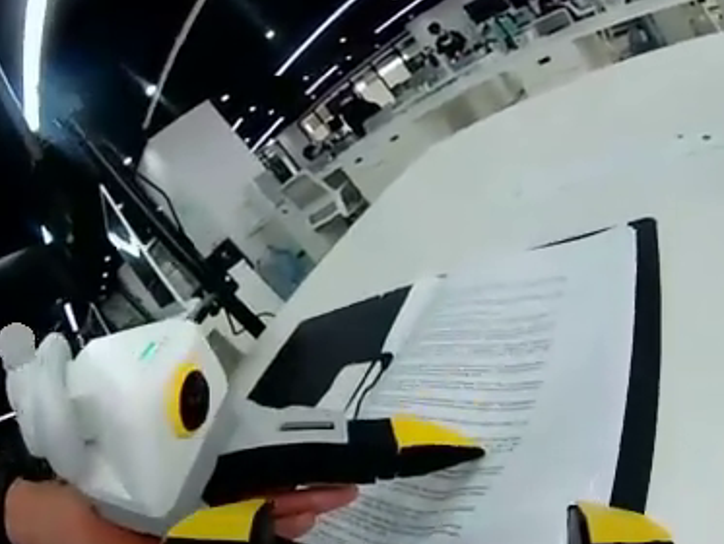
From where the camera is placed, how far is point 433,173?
81.7 cm

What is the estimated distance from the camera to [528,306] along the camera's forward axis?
0.861ft

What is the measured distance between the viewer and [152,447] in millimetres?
112

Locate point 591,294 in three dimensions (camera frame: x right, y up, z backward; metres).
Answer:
(0.143, -0.010, -0.230)

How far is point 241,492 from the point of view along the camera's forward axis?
0.167 metres

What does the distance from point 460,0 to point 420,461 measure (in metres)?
6.206

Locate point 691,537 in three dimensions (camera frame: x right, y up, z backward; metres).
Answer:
(0.118, -0.092, -0.088)

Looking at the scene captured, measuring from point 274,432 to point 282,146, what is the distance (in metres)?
5.696

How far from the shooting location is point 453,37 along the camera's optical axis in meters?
4.802

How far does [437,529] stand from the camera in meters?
0.165

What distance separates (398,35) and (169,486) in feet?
20.342

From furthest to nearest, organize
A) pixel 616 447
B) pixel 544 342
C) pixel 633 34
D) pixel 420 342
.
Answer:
pixel 633 34 > pixel 420 342 > pixel 544 342 > pixel 616 447

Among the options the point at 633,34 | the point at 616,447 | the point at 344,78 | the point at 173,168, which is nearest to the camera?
the point at 616,447

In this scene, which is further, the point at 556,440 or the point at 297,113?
the point at 297,113

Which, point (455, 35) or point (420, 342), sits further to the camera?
point (455, 35)

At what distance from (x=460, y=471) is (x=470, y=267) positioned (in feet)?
0.683

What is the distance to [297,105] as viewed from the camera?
544.7cm

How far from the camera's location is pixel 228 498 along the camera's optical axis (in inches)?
6.41

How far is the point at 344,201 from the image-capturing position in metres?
3.342

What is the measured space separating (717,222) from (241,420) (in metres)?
0.315

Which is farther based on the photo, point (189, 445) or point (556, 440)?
point (556, 440)

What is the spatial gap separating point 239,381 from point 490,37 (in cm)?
562.4

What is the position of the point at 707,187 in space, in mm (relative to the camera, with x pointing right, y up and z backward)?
(258, 78, -228)
